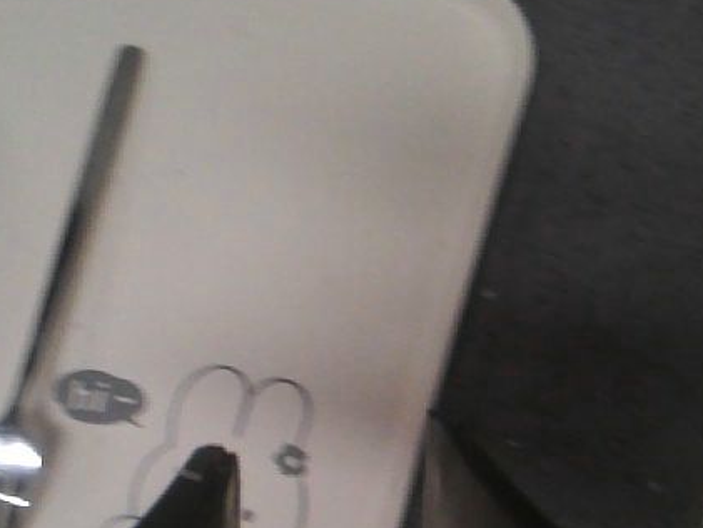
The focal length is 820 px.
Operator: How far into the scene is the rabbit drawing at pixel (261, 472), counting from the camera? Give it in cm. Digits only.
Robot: 29
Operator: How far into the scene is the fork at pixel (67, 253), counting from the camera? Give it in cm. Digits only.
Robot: 29
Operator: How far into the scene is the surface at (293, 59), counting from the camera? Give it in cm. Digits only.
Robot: 30
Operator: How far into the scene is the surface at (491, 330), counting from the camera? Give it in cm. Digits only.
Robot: 30
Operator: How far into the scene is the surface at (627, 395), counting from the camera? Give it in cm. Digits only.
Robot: 30
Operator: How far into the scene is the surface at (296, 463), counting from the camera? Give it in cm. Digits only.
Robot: 29
